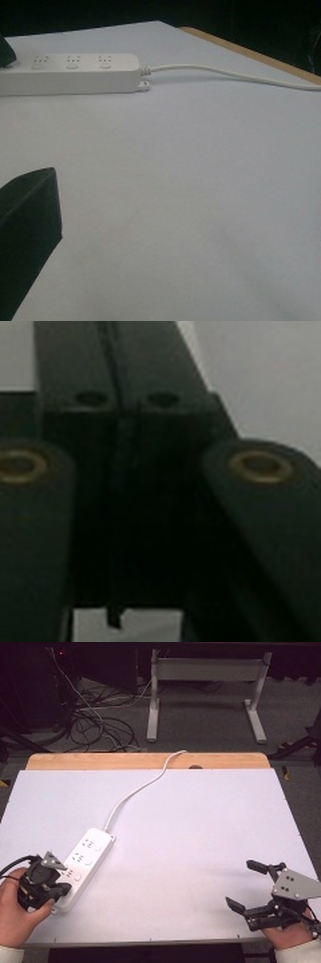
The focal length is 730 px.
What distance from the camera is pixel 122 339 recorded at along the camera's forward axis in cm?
9.2

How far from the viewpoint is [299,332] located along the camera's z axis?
14.8cm

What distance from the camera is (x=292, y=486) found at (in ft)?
0.25

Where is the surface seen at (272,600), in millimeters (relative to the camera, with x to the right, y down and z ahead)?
(9, 10, 64)

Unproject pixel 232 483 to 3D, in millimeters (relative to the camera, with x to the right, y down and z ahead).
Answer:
(7, 0, 76)

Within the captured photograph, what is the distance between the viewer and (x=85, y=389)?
0.273 feet

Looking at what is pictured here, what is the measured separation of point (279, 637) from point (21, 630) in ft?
0.07

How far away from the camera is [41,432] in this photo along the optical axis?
82 millimetres

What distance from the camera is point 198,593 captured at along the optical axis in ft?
0.27

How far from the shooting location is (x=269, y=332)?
14.7 cm

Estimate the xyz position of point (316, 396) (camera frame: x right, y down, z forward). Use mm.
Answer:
(30, -17, 149)

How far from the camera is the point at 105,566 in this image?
0.285ft

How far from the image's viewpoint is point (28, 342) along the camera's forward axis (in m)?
0.11

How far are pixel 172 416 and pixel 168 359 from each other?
1.2cm
